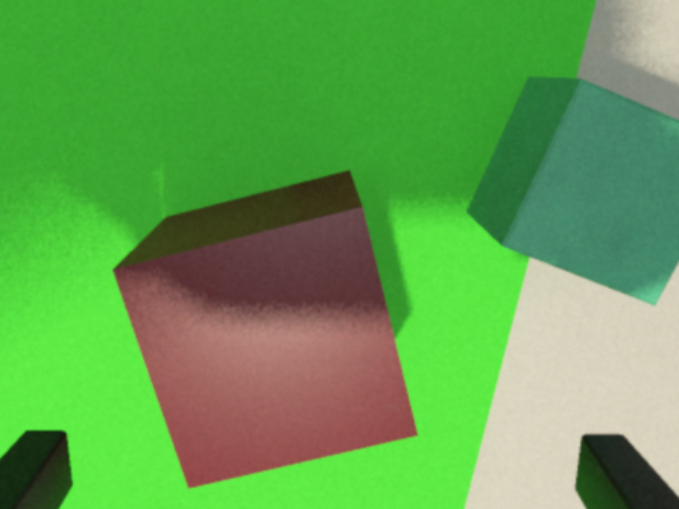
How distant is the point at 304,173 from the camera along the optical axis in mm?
191

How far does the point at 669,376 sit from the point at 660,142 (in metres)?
0.09

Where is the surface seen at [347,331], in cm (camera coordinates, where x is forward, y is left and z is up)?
(14.7, -0.2, -1.6)

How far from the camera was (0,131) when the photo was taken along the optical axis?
0.18 m

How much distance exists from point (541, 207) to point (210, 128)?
0.09m

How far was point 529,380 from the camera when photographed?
212 millimetres

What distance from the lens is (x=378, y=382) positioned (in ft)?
0.49

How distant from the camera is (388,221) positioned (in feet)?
0.64

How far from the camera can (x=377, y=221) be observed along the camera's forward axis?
0.639 ft

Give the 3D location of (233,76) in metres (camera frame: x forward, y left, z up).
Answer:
(0.183, 0.028, 0.047)

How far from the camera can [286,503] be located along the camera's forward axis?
0.712ft

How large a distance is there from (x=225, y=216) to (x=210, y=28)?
0.168ft

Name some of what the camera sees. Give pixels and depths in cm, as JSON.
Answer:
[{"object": "cube", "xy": [266, 331], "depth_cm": 14.6}, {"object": "block", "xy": [599, 184], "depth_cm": 15.4}]

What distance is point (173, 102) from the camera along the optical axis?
18.5 cm

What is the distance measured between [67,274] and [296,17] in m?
0.10
